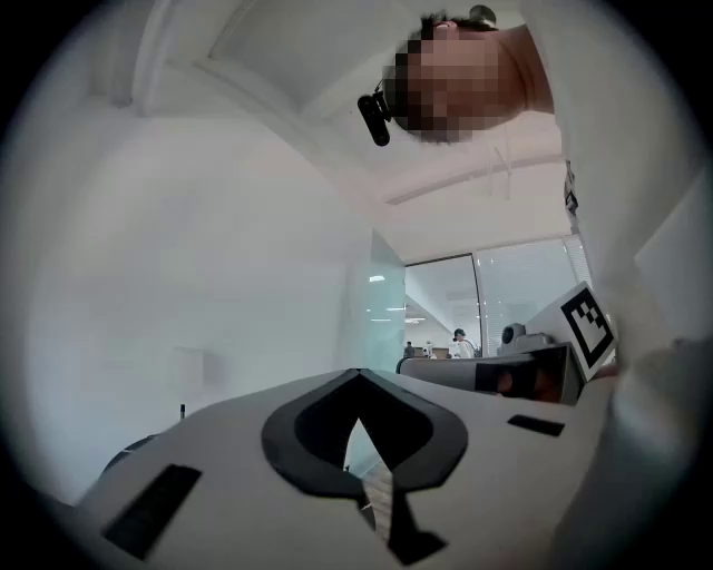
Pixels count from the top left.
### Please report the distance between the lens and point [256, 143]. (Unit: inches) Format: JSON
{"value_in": 31.8}

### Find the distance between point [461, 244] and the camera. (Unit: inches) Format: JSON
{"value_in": 69.9}

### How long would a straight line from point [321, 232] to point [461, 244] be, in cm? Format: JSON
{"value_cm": 162.1}

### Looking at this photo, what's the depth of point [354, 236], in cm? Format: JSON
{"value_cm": 148.5}

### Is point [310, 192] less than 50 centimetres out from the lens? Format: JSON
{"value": false}

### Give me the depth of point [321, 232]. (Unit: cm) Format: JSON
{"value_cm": 118.5}

